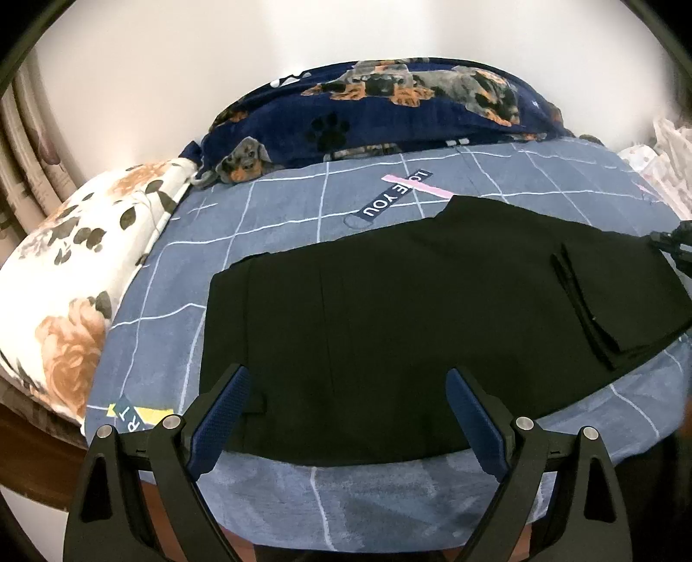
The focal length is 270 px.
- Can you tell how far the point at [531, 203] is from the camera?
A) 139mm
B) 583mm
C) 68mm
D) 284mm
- D
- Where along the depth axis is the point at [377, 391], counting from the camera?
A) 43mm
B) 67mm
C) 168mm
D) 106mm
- C
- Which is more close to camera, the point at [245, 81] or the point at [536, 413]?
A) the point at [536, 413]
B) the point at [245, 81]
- A
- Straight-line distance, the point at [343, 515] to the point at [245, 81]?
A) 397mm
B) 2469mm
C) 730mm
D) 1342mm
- C
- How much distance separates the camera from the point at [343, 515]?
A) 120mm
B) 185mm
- A
